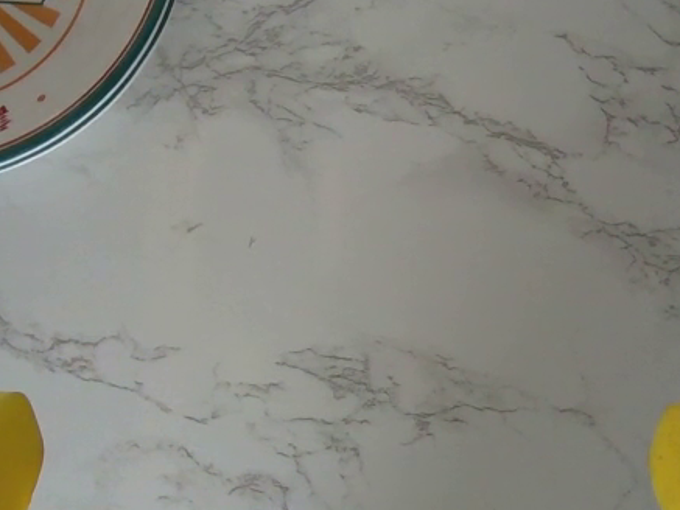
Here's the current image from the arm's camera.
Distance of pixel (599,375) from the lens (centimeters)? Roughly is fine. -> around 25 cm
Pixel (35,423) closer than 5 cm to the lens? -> no
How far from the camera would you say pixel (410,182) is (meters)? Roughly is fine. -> around 0.26 m
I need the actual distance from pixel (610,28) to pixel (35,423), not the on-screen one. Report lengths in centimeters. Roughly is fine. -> around 27 cm
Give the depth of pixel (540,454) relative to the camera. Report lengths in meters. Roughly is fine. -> around 0.25 m
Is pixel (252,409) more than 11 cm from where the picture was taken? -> yes
